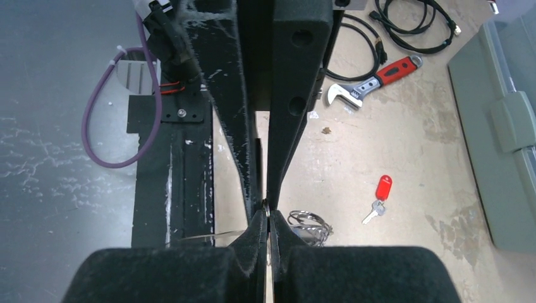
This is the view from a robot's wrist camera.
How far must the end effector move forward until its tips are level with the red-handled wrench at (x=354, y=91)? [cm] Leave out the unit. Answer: 38.0
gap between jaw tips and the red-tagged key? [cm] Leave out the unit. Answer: 39.4
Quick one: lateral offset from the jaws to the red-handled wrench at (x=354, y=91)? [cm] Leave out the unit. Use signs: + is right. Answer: +16.2
